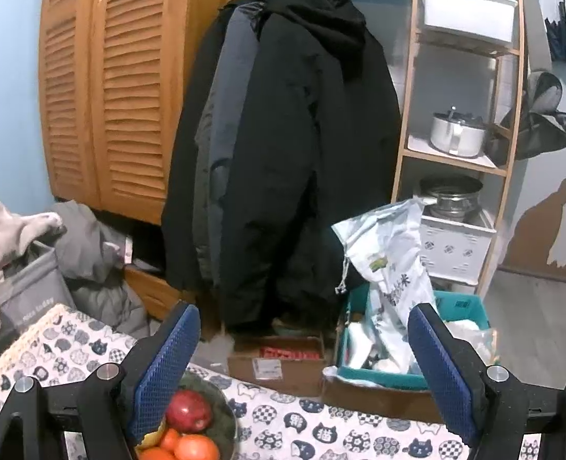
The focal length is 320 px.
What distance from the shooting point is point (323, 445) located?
0.402m

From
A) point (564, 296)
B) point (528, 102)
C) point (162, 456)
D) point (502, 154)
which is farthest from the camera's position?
point (564, 296)

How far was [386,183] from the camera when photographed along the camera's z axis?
0.782 metres

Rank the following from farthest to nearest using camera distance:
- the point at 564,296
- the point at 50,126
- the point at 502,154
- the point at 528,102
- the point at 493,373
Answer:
the point at 564,296, the point at 50,126, the point at 502,154, the point at 528,102, the point at 493,373

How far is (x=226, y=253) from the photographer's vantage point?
2.185 ft

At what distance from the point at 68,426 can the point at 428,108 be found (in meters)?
1.096

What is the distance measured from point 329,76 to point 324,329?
2.388 feet

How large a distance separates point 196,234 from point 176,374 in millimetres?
659

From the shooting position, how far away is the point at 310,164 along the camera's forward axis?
0.627 metres

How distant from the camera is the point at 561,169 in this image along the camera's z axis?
1143 mm

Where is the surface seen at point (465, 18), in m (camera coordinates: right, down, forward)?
(0.392, -0.465, 0.507)

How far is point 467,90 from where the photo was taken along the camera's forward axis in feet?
2.748

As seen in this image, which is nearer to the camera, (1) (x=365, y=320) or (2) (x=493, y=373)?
(2) (x=493, y=373)

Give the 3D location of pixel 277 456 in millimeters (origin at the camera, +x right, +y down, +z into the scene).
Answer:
(-14, 319, 372)

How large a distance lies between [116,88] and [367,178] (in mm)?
721

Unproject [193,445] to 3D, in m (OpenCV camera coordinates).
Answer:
(-0.125, 0.290, 0.351)

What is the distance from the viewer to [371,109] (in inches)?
30.10

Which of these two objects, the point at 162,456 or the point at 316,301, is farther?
the point at 316,301

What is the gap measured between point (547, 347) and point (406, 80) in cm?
121.7

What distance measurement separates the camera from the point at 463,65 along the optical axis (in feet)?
2.651

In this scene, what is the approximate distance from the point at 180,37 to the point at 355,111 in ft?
1.495

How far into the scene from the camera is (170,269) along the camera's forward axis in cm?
79.9

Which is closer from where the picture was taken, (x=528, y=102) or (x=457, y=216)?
(x=528, y=102)
